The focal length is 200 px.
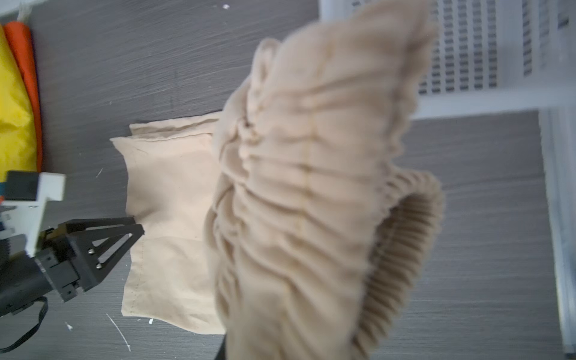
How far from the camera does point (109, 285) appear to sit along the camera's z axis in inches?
14.75

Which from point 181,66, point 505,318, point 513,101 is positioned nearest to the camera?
point 513,101

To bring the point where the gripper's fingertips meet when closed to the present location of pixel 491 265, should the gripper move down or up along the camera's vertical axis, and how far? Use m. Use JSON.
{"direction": "down", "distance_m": 0.049}

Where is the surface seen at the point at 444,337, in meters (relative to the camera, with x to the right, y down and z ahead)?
(0.224, 0.193, 0.267)

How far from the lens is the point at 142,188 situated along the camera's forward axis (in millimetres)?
357

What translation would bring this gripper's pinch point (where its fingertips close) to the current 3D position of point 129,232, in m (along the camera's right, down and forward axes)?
(-0.210, 0.018, 0.197)

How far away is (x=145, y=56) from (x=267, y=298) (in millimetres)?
430

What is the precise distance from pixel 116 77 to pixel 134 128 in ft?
0.317

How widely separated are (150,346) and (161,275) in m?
0.123

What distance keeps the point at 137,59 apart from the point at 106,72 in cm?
6.8

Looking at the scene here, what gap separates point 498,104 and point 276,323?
23.4cm

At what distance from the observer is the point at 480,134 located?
25.7cm

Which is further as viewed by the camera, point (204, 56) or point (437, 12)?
point (204, 56)

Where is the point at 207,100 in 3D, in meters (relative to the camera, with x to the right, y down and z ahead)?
(-0.112, -0.125, 0.331)

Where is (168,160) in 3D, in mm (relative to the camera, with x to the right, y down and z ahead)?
(-183, -34, 346)

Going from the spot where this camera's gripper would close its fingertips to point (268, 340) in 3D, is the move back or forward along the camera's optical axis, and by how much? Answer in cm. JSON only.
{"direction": "back", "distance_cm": 1.9}

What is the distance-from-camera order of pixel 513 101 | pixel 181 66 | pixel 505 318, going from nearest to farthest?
pixel 513 101, pixel 505 318, pixel 181 66

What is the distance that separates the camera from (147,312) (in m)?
0.358

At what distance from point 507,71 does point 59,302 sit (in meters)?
0.811

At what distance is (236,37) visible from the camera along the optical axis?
1.052 ft

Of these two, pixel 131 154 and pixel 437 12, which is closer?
pixel 437 12

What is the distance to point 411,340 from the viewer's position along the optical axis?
0.275 m

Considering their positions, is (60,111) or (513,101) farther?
(60,111)

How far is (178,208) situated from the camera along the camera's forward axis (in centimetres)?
34.3

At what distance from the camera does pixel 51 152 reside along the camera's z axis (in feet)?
1.306

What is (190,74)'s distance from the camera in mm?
337

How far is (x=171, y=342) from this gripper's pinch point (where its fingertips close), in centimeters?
37.7
